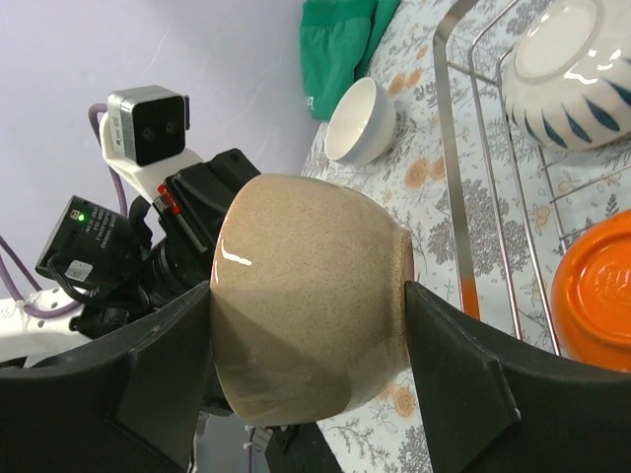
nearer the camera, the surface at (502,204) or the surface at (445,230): The surface at (502,204).
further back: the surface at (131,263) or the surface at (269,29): The surface at (269,29).
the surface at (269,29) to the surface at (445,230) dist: 58.8 centimeters.
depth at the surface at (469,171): 38.8 centimeters.
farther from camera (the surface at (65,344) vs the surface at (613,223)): The surface at (65,344).
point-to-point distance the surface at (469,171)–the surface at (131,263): 32.0 centimeters.
